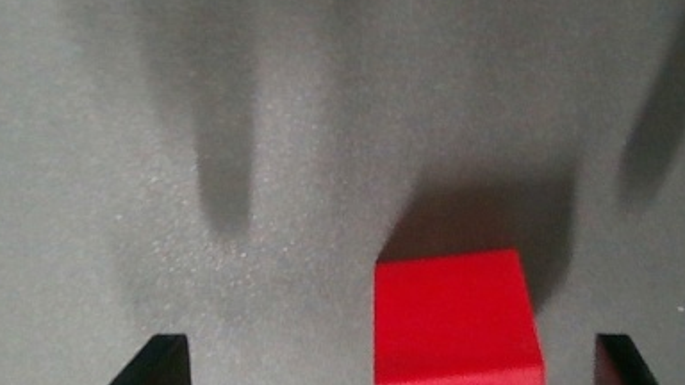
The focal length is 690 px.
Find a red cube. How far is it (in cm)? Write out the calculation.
Location: (461, 371)
Edge pixels: (375, 372), (540, 354)
Apparent size = sqrt((540 - 375)^2 + (372 - 354)^2) = 166 px
Actual size: about 3.3 cm
Distance = focal length * actual size / apparent size = 690 * 3.3 / 166 = 13.7 cm
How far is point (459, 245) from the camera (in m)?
0.166
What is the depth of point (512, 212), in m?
0.162
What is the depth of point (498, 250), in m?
0.167
